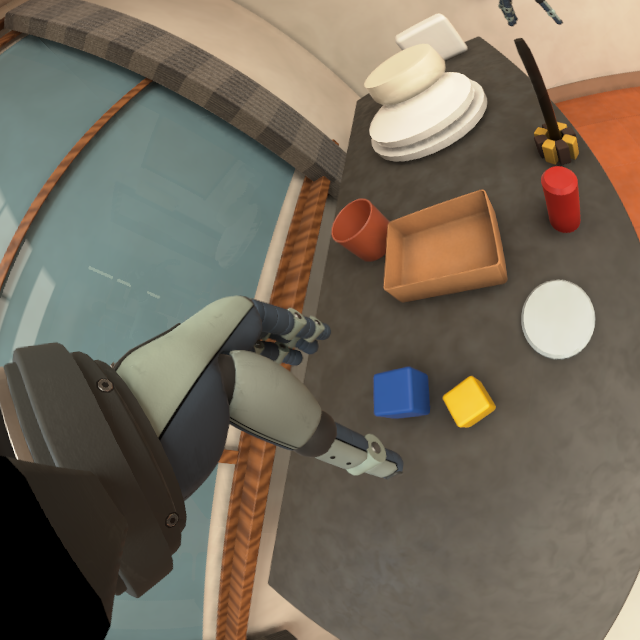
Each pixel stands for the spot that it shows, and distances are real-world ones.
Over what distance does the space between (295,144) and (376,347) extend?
0.77 metres

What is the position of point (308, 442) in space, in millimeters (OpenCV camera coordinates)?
(-4, 42, 87)

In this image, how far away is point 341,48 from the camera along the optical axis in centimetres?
114.5

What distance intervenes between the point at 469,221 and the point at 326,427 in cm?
47.4

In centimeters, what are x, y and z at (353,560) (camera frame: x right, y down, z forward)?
(5.8, 41.8, 34.5)

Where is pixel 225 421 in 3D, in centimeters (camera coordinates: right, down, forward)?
(-2.6, 2.8, 7.0)

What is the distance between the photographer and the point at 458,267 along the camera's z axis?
1.355 ft

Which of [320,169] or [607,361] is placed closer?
[607,361]

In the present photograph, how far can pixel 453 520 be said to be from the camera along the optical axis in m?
0.28

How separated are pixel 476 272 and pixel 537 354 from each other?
143mm

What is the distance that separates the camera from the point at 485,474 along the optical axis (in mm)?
276

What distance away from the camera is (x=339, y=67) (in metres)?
1.29

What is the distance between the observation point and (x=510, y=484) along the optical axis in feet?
0.80

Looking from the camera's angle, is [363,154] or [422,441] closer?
[422,441]

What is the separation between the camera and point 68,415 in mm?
29

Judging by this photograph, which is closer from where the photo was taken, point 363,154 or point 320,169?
point 363,154

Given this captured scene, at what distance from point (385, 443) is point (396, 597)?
0.916ft

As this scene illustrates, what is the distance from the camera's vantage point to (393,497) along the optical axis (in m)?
0.36

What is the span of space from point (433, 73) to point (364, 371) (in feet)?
2.63

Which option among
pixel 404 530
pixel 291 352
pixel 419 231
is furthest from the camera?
pixel 419 231

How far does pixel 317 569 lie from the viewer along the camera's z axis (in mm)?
380

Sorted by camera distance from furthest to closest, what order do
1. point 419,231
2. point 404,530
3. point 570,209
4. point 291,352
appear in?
point 419,231
point 404,530
point 570,209
point 291,352

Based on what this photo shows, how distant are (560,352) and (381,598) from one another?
46.3cm
